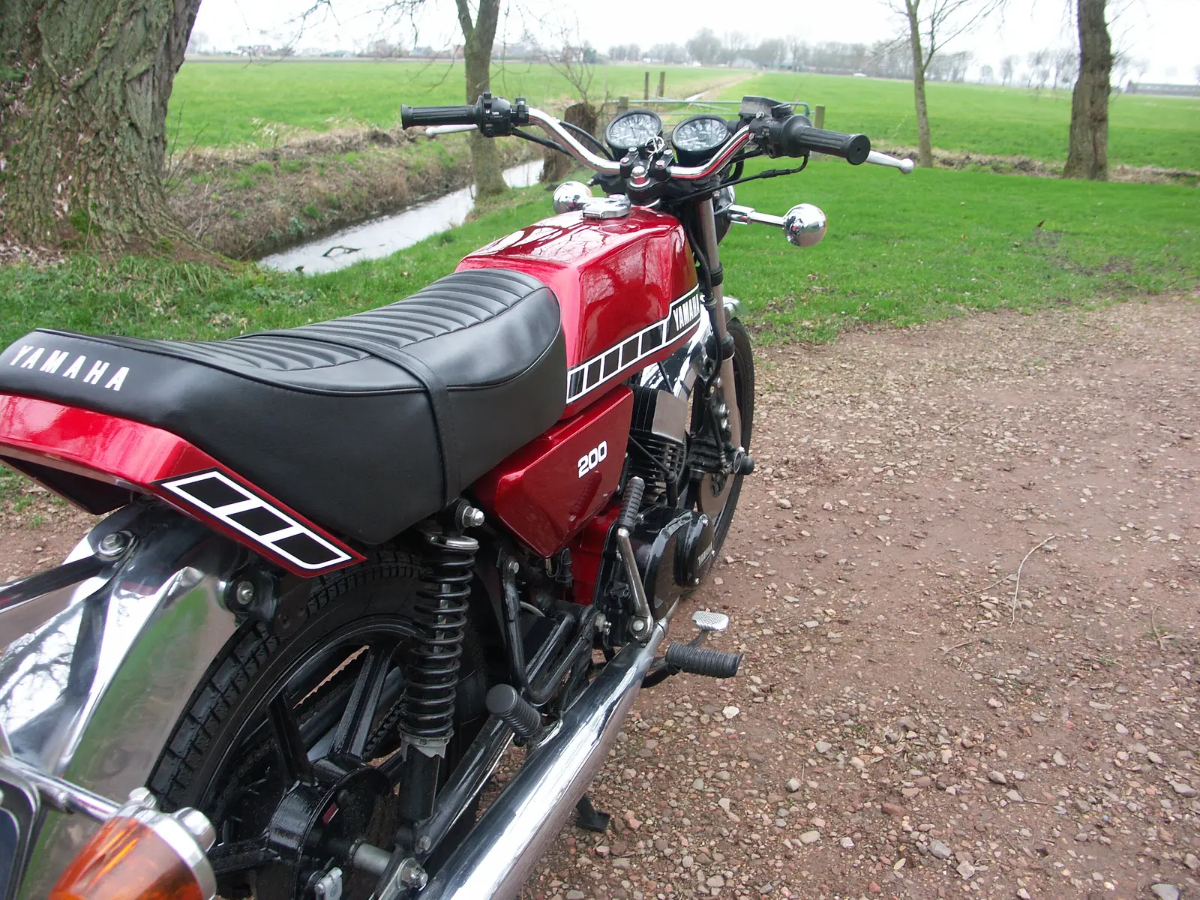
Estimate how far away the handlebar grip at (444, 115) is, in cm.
152.9
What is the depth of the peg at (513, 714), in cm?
111.4
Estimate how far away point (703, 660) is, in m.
1.34
